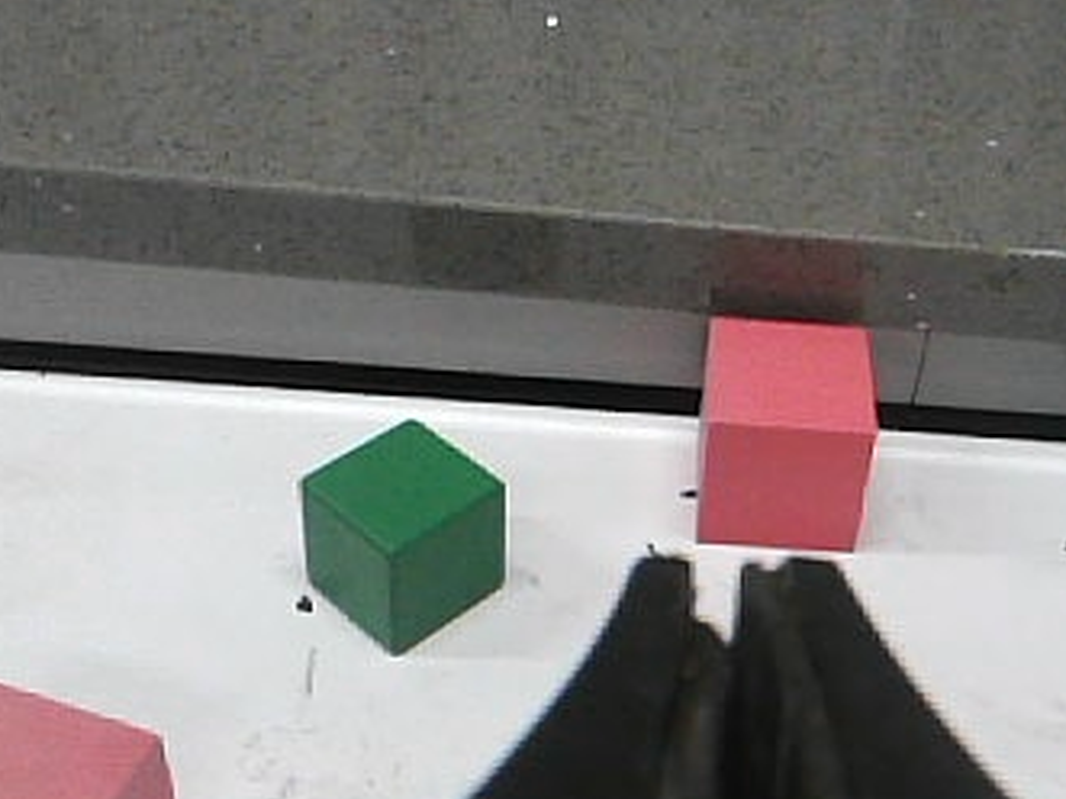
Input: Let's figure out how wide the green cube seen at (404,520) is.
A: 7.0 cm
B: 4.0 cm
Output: A
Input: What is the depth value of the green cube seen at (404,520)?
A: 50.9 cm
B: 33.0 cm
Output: A
